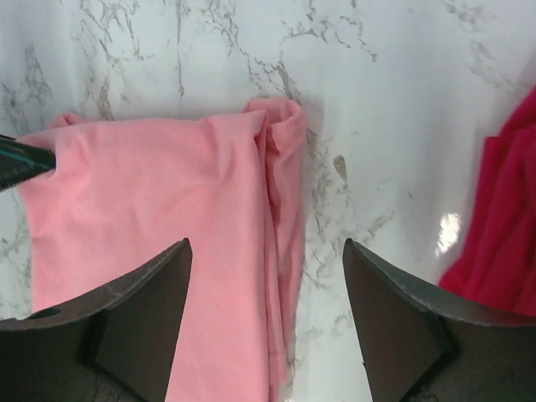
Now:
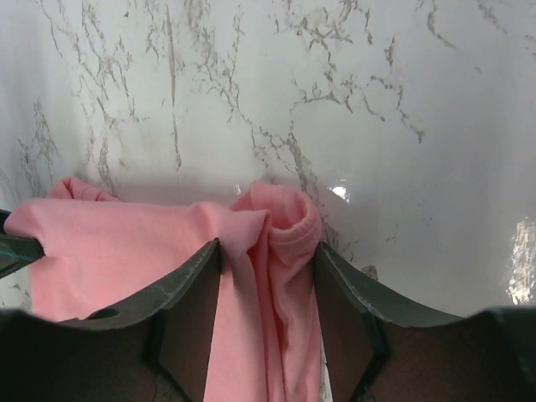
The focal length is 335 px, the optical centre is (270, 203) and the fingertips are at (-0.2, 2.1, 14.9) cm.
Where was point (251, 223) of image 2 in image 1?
[254, 118]
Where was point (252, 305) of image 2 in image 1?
[254, 185]
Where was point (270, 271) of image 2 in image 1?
[267, 160]
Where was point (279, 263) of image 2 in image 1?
[274, 152]
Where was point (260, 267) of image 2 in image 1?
[261, 154]
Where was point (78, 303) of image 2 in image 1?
[80, 223]
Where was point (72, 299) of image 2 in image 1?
[74, 219]
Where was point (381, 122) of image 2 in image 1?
[347, 49]
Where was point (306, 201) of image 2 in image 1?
[296, 104]
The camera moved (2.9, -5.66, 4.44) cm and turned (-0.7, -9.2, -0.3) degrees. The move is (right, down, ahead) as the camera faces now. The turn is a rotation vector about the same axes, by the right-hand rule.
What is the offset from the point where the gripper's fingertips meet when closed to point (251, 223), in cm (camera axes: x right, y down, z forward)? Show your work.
Same point in image 1: (254, 118)
Lens distortion: small
Corrected for the turn = (254, 118) rotated by (0.7, 9.2, 0.3) degrees = (308, 113)
Shift in y = 113 - 223 = -110 px
Pixels from centre = 113 - 203 = -90 px
Depth = (focal length · move down - pixels from centre · move ahead) / shift = (335 · (-5.66) - (-90) · 4.44) / (-110) = (-1896.1 - (-399.6)) / (-110) = -1496.5 / (-110) = 13.6 cm
Right of the camera = (x - centre x) · depth / focal length = (251 - 270) · 13.6 / 335 = -0.8 cm
Down from the camera = (y - centre y) · depth / focal length = (223 - 203) · 13.6 / 335 = 0.8 cm
From the fingertips = (right, down, depth) - fingertips = (-0.8, 0.8, 13.6) - (-0.2, 2.1, 14.9) = (-0.6, -1.3, -1.3) cm
Would the fingertips close on that exact spot? no
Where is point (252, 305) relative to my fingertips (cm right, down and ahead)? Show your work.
Same point in image 1: (254, 185)
Lens distortion: small
Corrected for the turn = (254, 185) rotated by (0.7, 9.2, 0.3) degrees = (308, 181)
Shift in y = 181 - 305 = -124 px
Pixels from centre = 181 - 203 = -22 px
Depth = (focal length · move down - pixels from centre · move ahead) / shift = (335 · (-5.66) - (-22) · 4.44) / (-124) = (-1896.1 - (-97.68)) / (-124) = -1798.42 / (-124) = 14.5 cm
Right of the camera = (x - centre x) · depth / focal length = (252 - 270) · 14.5 / 335 = -0.8 cm
Down from the camera = (y - centre y) · depth / focal length = (305 - 203) · 14.5 / 335 = 4.4 cm
From the fingertips = (right, down, depth) - fingertips = (-0.8, 4.4, 14.5) - (-0.2, 2.1, 14.9) = (-0.6, 2.3, -0.4) cm
Would the fingertips close on that exact spot? maybe
